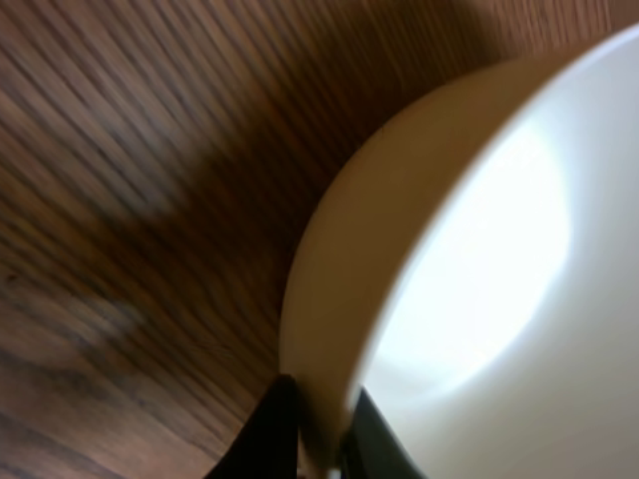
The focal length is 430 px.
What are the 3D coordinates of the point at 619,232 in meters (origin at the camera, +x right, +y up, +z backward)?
(0.115, 0.003, -0.164)

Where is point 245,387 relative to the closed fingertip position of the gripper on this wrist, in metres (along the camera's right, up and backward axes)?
(-0.023, -0.013, -0.042)

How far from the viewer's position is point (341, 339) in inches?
3.10

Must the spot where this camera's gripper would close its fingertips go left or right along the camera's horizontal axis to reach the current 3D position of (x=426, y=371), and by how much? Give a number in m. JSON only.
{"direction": "right", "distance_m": 0.042}

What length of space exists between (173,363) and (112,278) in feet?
0.101

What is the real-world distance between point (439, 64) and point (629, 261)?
105mm

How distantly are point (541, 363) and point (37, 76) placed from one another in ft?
0.632

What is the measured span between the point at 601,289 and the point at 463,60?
0.106 meters

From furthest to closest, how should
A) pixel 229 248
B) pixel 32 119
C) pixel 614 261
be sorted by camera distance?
pixel 614 261 → pixel 229 248 → pixel 32 119

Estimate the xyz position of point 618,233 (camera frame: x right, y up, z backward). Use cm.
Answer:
(11.5, 0.2, -16.5)

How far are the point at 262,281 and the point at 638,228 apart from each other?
141mm

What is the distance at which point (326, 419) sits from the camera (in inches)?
3.04

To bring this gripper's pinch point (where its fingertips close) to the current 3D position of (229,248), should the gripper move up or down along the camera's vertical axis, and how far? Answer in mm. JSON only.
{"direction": "up", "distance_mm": 32}

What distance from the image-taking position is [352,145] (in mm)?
138

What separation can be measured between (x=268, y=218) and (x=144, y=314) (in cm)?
4.3

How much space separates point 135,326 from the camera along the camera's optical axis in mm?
114

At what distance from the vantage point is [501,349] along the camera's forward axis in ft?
0.583

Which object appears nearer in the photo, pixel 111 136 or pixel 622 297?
pixel 111 136

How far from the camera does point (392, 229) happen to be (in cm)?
7.9

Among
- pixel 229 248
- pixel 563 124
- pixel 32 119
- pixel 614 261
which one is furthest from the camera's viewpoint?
pixel 614 261

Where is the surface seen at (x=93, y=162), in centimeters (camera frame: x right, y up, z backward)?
(-5.3, 1.8, -10.0)

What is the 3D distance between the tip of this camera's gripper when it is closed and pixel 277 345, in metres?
0.047

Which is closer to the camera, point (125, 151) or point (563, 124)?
point (125, 151)

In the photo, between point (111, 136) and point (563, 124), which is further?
point (563, 124)

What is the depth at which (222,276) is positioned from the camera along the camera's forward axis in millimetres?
125

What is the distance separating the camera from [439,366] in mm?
166

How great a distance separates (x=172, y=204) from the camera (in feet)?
0.369
